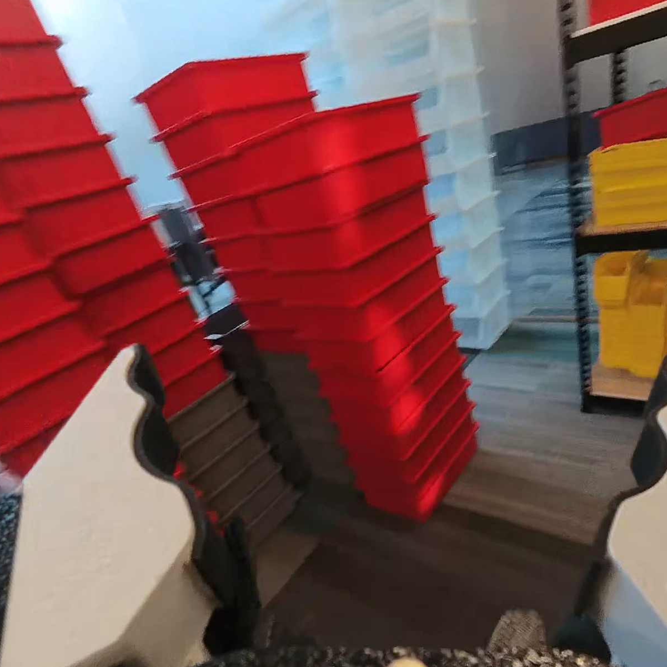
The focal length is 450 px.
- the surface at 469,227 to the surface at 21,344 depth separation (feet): 3.3
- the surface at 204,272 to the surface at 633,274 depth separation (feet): 1.1
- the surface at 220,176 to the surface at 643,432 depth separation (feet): 3.8
